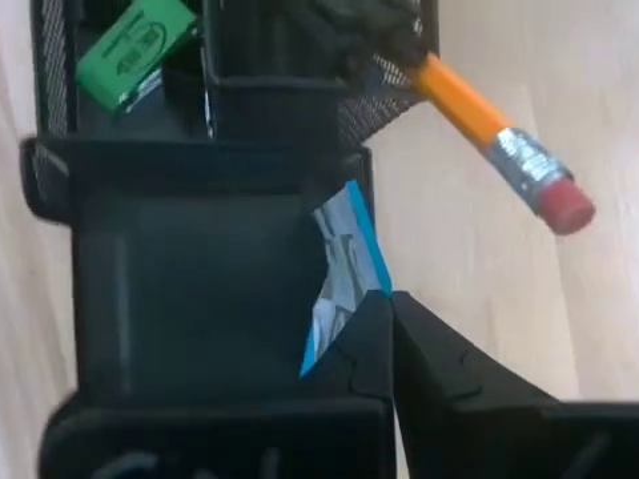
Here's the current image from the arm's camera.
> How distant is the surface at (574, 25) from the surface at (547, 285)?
around 14.6 cm
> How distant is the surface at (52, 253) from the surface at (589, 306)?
around 26.1 cm
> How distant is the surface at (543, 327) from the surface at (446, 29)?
around 16.4 cm
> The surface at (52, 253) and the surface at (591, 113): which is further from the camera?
the surface at (591, 113)
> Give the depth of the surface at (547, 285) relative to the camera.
around 22.1 cm
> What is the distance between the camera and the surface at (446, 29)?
around 21.2 cm
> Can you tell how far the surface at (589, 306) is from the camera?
around 22.6 cm
